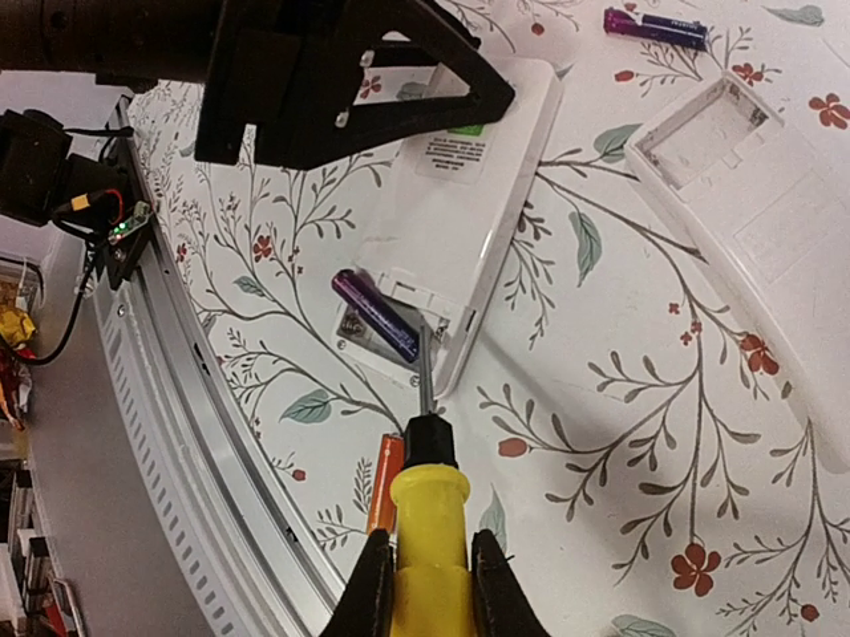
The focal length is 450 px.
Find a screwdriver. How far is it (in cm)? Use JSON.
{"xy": [432, 591], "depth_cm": 6.9}
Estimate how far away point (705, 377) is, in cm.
12.4
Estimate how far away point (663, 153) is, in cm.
13.6
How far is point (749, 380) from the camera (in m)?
0.12
